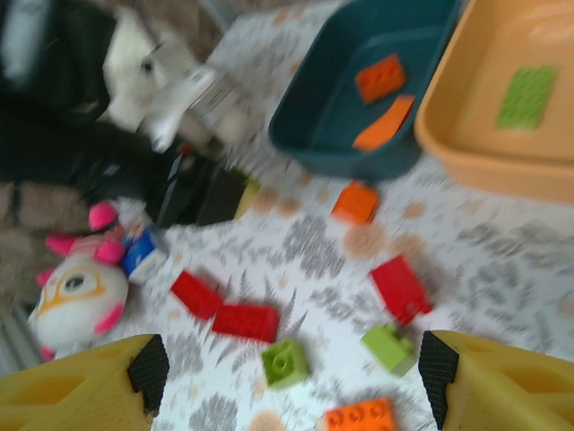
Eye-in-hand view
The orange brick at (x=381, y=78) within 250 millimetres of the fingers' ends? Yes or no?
No

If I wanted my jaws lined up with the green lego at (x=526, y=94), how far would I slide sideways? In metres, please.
It comes to 0.21 metres to the right.

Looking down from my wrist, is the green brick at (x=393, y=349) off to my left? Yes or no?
No

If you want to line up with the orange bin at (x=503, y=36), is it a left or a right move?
Confirmed: right.

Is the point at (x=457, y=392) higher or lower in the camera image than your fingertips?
The point at (x=457, y=392) is lower in the camera image.

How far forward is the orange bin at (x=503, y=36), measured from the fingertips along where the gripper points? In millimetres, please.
Still 331 millimetres.

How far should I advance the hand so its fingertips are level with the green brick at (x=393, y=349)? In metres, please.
Approximately 0.11 metres.

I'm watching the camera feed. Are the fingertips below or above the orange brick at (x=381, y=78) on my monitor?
In the picture, the fingertips are below the orange brick at (x=381, y=78).

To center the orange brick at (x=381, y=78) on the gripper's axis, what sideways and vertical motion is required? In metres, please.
You'd move 0.11 metres to the right and 0.04 metres up.

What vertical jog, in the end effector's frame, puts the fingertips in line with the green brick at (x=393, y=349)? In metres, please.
The TCP, moving up or down in gripper coordinates to center on the green brick at (x=393, y=349), needs to go 0.12 metres down.

